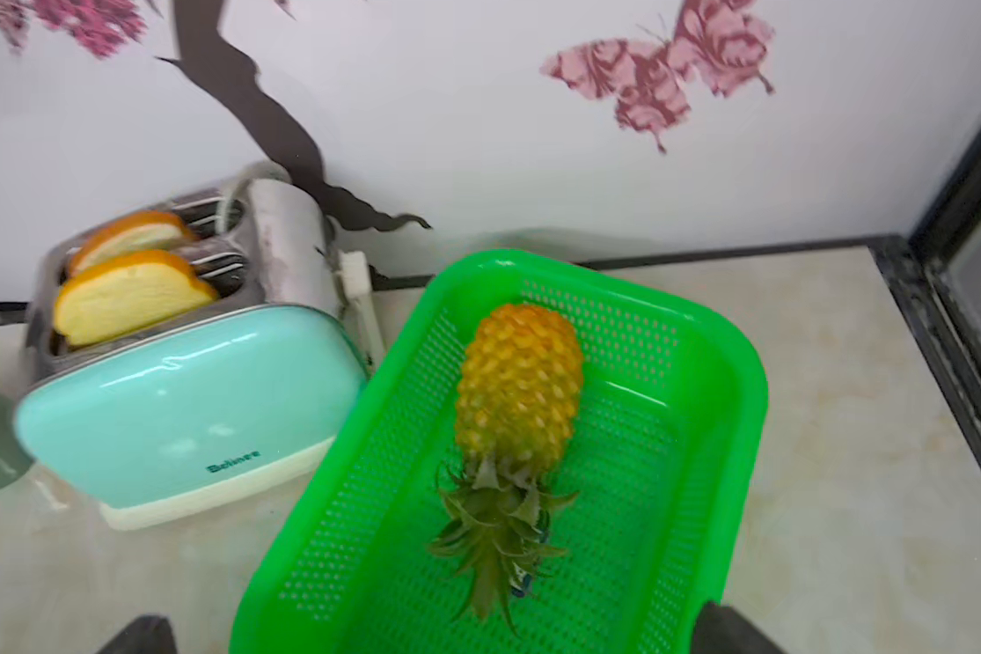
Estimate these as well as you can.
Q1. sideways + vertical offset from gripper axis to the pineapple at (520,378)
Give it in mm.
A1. Right by 63 mm and down by 156 mm

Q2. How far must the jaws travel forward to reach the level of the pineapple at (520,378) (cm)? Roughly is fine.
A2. About 32 cm

